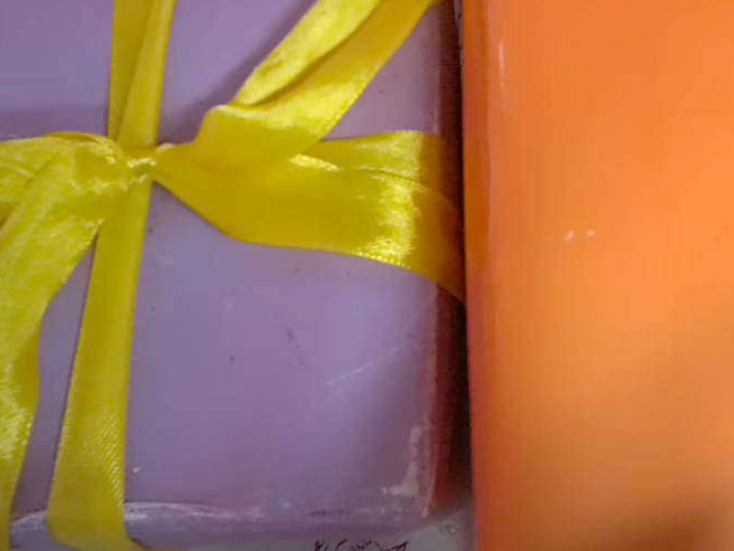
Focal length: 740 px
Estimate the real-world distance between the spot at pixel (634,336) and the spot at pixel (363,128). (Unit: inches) approximately 3.0 inches
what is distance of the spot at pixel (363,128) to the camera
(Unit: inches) approximately 6.6 inches
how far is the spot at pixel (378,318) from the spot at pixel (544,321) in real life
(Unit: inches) approximately 1.8 inches
